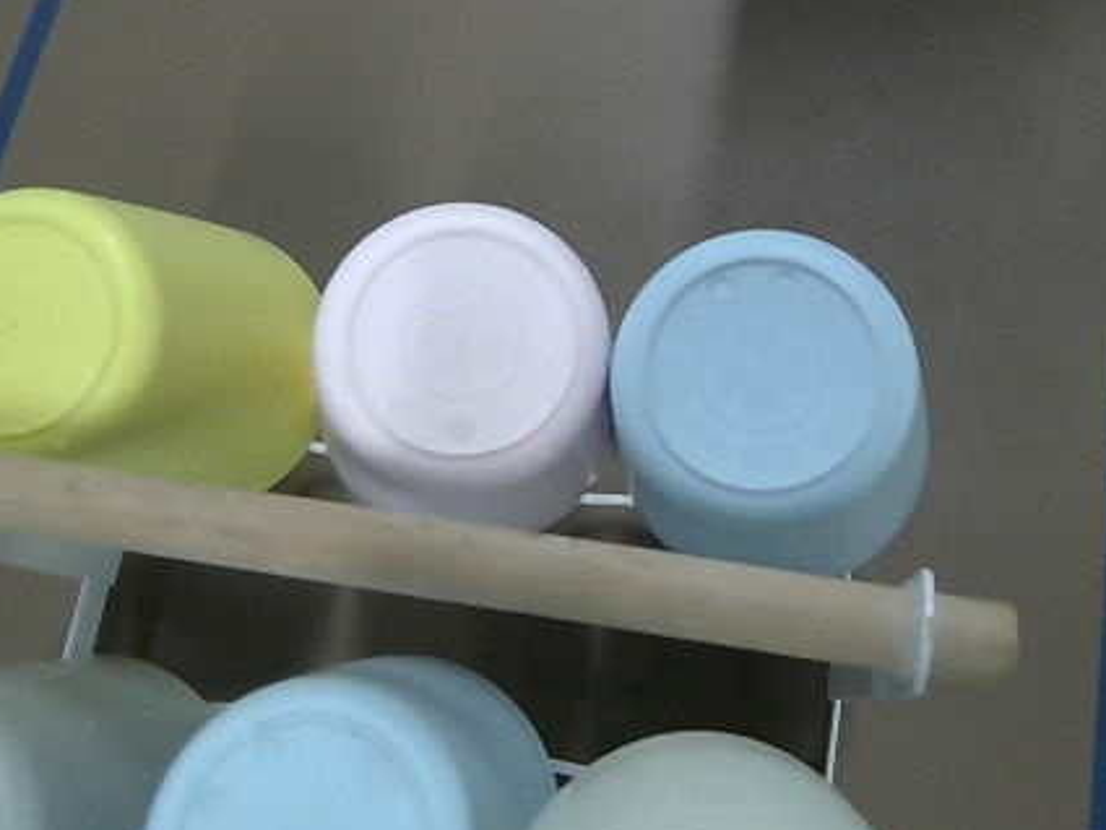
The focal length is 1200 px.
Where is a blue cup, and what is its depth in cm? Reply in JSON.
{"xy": [768, 391], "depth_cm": 22.3}
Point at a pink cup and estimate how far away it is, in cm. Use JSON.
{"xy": [464, 355], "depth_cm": 23.1}
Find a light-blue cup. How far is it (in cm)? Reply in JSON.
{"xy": [337, 807], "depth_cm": 20.7}
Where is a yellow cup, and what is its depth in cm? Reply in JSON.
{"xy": [89, 339], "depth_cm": 23.7}
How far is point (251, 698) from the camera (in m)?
0.213
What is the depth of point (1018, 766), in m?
0.348
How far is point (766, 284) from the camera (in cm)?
22.8
